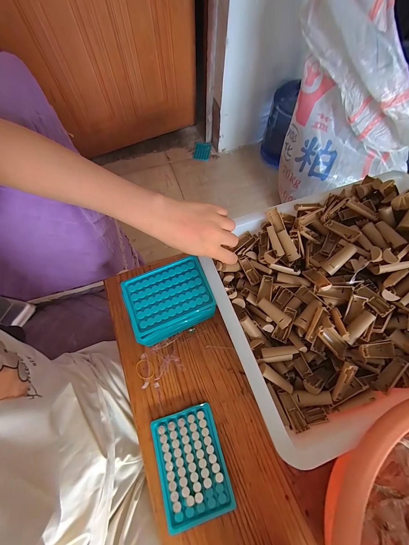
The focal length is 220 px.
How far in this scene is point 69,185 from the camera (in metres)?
0.238

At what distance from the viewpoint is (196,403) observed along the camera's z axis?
14.28 inches

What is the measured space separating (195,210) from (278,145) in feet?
4.478

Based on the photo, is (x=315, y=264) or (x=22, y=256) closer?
(x=315, y=264)

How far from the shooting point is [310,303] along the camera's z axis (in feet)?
1.074

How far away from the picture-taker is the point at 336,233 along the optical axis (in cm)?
34.8

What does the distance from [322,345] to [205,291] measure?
184 millimetres

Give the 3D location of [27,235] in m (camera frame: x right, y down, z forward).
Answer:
(-0.290, -0.060, 0.360)

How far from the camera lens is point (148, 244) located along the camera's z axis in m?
1.080

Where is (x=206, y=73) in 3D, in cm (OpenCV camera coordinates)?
(1.3, -127.6, 140.8)

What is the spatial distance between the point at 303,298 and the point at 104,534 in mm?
429

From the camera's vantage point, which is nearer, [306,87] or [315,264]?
[315,264]

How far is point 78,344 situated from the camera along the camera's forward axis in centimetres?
47.3

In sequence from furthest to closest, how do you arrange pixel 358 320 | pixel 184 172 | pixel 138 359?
pixel 184 172, pixel 138 359, pixel 358 320

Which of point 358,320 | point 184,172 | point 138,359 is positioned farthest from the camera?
point 184,172

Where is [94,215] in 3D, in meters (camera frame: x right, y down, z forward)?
(-0.214, -0.112, 0.429)

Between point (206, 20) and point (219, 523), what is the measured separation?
2192mm

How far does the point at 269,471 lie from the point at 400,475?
190mm

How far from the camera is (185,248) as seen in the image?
0.943ft

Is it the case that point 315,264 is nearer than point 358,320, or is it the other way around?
point 358,320

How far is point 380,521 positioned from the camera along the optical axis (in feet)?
0.962

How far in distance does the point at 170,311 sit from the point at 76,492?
10.12 inches

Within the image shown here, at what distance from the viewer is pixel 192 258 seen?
0.377m
